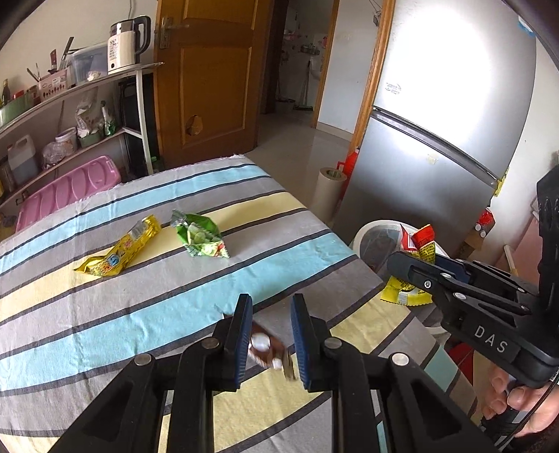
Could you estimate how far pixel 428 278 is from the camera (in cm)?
11.7

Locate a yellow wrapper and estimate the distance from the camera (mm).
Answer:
(119, 252), 194 mm

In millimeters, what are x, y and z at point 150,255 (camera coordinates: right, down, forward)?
(-149, 31, 226)

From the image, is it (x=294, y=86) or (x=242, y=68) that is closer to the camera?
(x=242, y=68)

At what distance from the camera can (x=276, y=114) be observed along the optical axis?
2.70 metres

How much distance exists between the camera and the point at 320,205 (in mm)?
1067

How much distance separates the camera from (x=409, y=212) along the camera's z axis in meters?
0.67

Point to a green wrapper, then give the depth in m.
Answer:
(201, 237), 0.193 m

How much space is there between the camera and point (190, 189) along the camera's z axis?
1.083 ft

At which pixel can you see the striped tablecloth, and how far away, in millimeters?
(94, 315), 155 millimeters

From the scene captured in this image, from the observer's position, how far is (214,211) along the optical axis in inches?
11.67

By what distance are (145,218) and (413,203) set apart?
0.73 metres

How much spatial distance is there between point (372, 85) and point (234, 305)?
48.35 inches

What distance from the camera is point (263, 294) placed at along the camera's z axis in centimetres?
21.2

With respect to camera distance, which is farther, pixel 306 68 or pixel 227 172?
pixel 306 68

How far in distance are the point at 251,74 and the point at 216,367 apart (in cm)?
158.0

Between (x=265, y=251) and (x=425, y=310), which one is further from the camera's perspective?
(x=425, y=310)

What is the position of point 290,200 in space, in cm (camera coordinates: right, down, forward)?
(1.7, -3.9, 33.8)

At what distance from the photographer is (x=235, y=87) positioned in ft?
3.92

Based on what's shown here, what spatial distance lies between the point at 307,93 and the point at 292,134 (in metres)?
1.63

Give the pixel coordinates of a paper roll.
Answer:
(328, 195)

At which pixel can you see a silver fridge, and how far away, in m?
[439,134], 0.492 m

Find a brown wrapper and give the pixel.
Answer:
(266, 348)
